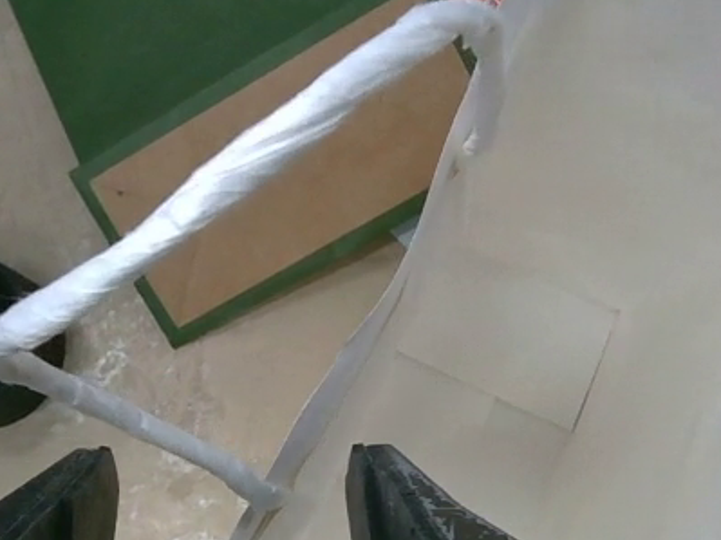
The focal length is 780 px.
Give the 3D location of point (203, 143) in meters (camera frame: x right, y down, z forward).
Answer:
(-0.080, -0.063, 0.393)

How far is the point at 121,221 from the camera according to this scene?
394 mm

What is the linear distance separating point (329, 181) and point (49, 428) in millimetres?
200

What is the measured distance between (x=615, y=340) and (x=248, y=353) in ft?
0.634

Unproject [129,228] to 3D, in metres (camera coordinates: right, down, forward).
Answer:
(-0.120, -0.021, 0.394)

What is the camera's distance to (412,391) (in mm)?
411

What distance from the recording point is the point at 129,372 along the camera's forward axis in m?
0.410

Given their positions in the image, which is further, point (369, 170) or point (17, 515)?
point (369, 170)

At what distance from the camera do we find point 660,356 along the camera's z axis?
1.374 feet

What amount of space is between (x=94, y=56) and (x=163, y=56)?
0.142 ft

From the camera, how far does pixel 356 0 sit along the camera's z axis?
391mm

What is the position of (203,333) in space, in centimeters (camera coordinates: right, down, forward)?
(-8.5, 3.4, 40.9)

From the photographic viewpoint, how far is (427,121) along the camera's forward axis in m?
0.395

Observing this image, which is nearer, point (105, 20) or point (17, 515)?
point (17, 515)

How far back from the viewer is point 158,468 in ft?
1.301

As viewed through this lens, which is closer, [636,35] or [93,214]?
[636,35]

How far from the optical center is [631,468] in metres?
0.403

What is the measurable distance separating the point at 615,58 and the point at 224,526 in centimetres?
28.9

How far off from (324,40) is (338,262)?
0.114 m

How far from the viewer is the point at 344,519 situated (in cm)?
39.3

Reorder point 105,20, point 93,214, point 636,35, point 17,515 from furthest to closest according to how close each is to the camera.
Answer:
point 105,20
point 93,214
point 636,35
point 17,515

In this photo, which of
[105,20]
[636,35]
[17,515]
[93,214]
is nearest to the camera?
[17,515]

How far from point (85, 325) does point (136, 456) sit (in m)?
0.078
